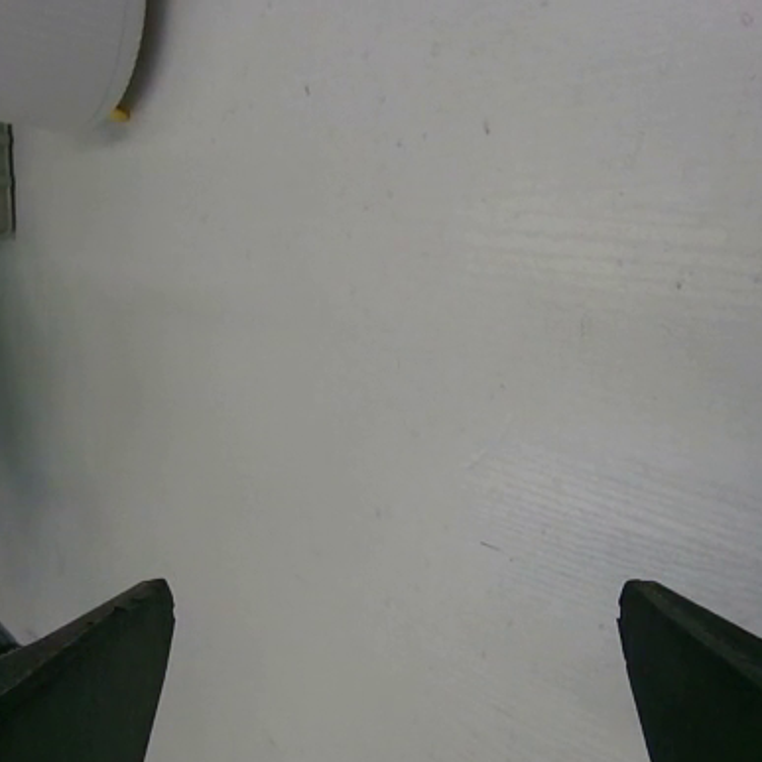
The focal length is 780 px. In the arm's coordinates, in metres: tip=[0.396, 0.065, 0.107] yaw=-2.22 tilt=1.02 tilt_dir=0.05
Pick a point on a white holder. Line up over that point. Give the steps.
White holder: pixel (40, 50)
Going straight down, the gripper lands at: (686, 518)
Error right in the image ~ -0.305 m
Error up in the image ~ 0.203 m
Image right, in the arm's axes = (cos(yaw), sin(yaw)) = (cos(-2.22), sin(-2.22)) = (-0.605, -0.797)
Image up, in the arm's axes = (-sin(yaw), cos(yaw)) = (0.797, -0.605)
Move = error right * image right + error up * image up = -0.305 * (-0.605, -0.797) + 0.203 * (0.797, -0.605) = (0.346, 0.120) m
Target = tip + move = (0.396, 0.065) + (0.346, 0.120) = (0.742, 0.185) m
Length of the move = sqrt(0.346**2 + 0.120**2) = 0.366 m
Lined up to begin with (within 0.02 m)? 0.366 >= 0.02, so no
